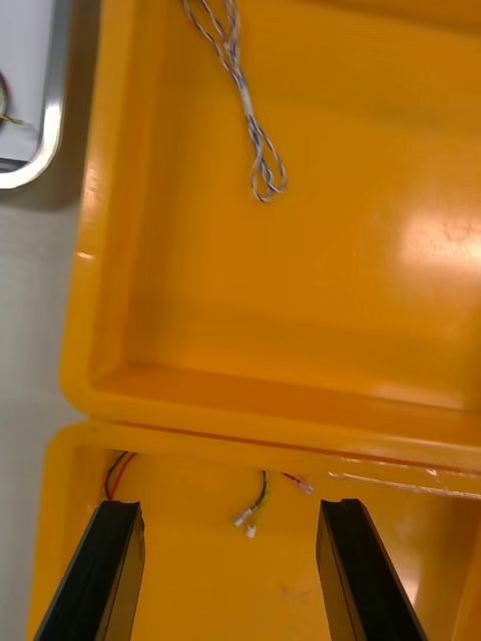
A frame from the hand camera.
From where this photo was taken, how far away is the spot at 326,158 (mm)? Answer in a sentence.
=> The spot at 326,158 lies at roughly 276mm from the camera.
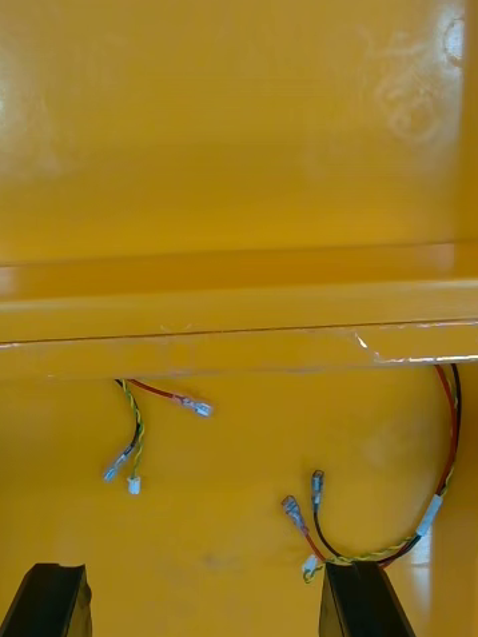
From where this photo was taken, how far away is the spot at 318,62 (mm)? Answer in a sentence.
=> The spot at 318,62 lies at roughly 226mm from the camera.
